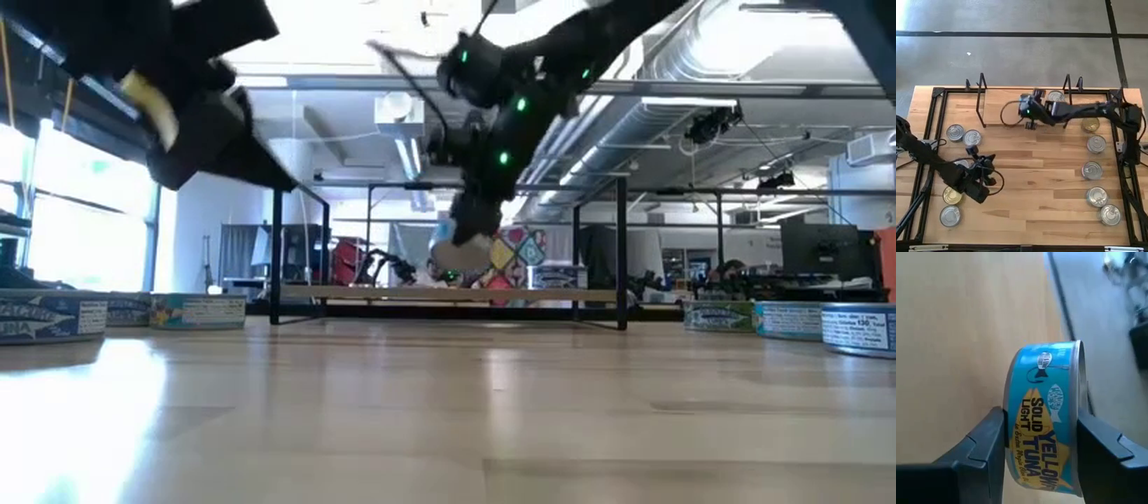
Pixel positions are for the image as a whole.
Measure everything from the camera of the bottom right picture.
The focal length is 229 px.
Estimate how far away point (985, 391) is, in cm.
17.3
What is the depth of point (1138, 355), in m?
2.569
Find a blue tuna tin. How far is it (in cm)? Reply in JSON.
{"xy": [1046, 418], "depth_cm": 9.2}
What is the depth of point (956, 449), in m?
0.066
